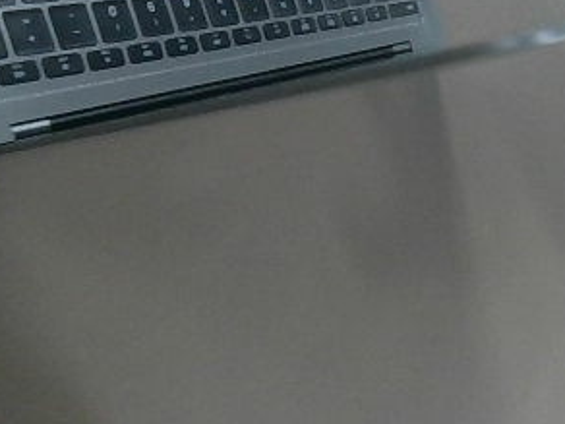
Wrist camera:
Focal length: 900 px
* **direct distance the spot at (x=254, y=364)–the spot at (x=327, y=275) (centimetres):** 6.1
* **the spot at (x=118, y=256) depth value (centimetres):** 32.8
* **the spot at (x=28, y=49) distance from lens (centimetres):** 31.1
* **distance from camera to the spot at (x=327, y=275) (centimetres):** 40.0
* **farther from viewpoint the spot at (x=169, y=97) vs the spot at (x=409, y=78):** spot at (x=409, y=78)
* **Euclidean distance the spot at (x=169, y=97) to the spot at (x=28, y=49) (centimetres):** 6.0
